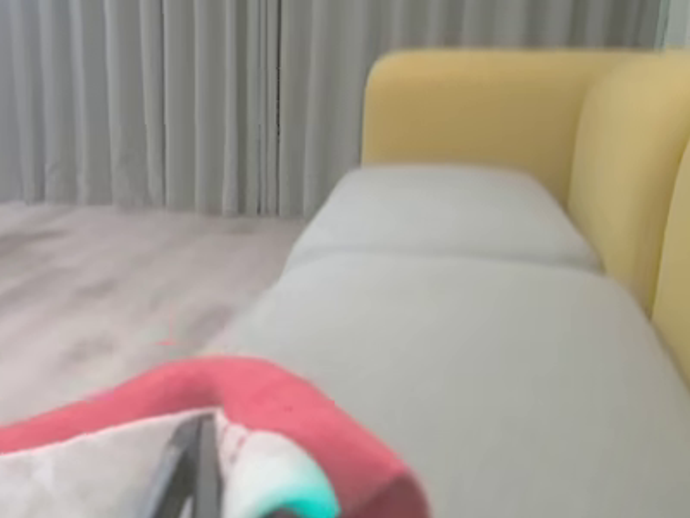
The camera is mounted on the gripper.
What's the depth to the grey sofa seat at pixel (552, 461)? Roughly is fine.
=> 71 cm
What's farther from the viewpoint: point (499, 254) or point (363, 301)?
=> point (499, 254)
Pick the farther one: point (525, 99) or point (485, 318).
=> point (525, 99)
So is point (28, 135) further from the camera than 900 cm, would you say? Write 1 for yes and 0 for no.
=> 0
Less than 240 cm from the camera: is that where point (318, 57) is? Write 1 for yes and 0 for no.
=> 0
